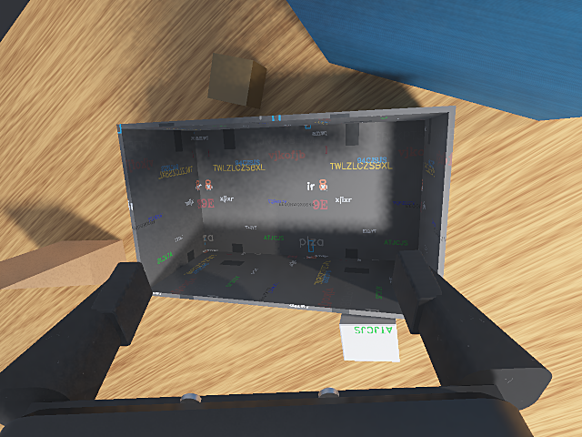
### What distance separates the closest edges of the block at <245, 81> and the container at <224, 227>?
0.012 meters

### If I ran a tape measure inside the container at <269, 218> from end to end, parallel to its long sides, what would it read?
0.188 meters

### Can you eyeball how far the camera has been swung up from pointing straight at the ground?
20°

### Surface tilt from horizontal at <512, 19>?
90°

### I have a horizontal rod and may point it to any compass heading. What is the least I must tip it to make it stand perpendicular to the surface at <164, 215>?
0°

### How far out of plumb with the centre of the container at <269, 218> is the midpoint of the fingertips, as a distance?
0.021 meters

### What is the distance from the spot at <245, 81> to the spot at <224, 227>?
0.127 meters

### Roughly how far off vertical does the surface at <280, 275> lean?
0°

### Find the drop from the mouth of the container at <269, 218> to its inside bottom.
0.087 meters

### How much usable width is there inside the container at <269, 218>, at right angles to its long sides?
0.109 meters

